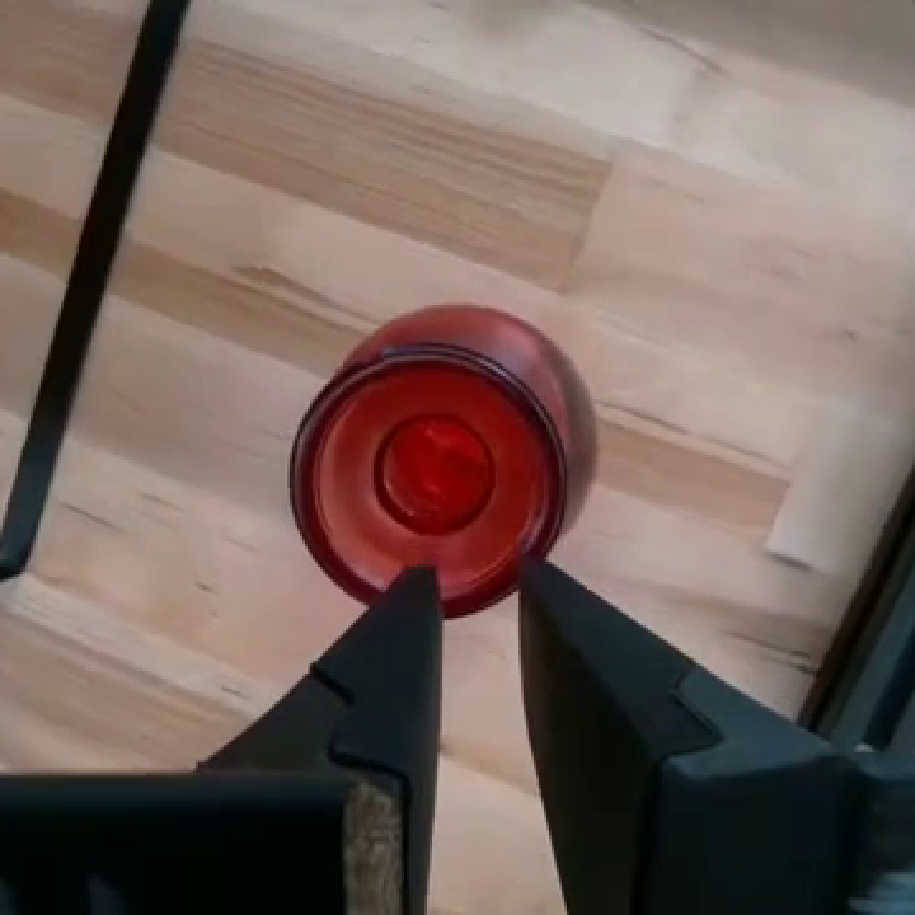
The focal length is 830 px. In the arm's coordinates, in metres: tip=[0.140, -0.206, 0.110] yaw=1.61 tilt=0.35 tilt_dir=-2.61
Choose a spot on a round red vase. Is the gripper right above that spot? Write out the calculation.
Round red vase: at (443, 461)
Where the gripper would land: (485, 574)
Gap right in the picture ≈ -0.007 m
Gap up in the picture ≈ 0.017 m
Picture right, in the arm's axes = (cos(yaw), sin(yaw)) = (cos(1.61), sin(1.61)) = (-0.039, 0.999)
Picture up, in the arm's axes = (-sin(yaw), cos(yaw)) = (-0.999, -0.039)
Move = gap right * picture right + gap up * picture up = -0.007 * (-0.039, 0.999) + 0.017 * (-0.999, -0.039) = (-0.017, -0.008) m
Target = tip + move = (0.140, -0.206) + (-0.017, -0.008) = (0.123, -0.214) m
Length of the move = sqrt((-0.017)^2 + (-0.008)^2) = 0.019 m
Lined up (within 0.02 m)? 0.019 < 0.02, so yes
